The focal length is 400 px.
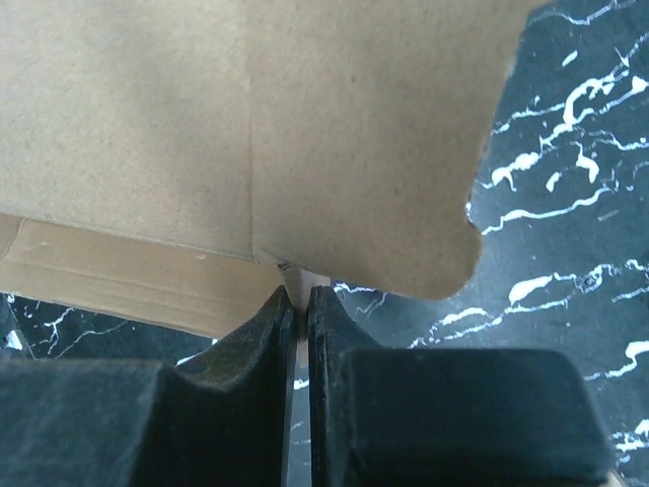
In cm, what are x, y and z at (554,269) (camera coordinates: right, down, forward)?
(13.5, 1.3, 23.4)

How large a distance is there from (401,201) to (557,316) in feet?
0.649

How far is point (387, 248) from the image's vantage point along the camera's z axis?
0.092 m

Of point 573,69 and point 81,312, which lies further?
point 81,312

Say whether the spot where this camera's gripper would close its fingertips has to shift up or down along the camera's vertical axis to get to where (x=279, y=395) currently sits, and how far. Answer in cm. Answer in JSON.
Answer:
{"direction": "down", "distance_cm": 2.0}

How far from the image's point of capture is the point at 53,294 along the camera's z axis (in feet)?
0.646

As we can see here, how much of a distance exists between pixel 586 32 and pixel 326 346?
0.244 meters

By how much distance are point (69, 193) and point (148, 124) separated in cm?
3.1

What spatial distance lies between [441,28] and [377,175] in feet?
0.100

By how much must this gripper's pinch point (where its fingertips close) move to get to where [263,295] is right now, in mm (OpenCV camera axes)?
(-23, 7, 49)

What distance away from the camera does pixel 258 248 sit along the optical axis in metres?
0.095

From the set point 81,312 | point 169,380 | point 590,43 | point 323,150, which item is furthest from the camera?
point 81,312

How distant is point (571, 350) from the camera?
0.773 ft

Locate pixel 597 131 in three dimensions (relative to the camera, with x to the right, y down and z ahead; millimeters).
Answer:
(155, -66, 224)

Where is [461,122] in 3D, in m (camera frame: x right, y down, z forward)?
(0.028, -0.026, 0.082)

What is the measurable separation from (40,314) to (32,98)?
0.262 metres

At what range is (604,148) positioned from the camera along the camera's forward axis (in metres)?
0.224

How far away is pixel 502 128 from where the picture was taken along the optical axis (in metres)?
0.232

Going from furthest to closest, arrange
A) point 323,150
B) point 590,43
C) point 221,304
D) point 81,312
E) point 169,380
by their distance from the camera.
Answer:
point 81,312 > point 590,43 > point 221,304 > point 323,150 > point 169,380

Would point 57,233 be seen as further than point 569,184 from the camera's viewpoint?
No

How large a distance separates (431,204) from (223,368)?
0.055 meters

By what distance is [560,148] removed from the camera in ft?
0.748

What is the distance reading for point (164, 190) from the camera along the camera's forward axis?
0.093 m

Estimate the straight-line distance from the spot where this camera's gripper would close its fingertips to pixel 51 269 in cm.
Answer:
14.0

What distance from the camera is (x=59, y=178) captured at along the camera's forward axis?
0.098 meters

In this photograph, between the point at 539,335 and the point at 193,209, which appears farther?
the point at 539,335

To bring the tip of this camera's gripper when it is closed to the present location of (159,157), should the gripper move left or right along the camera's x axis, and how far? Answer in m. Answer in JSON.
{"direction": "left", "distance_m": 0.029}
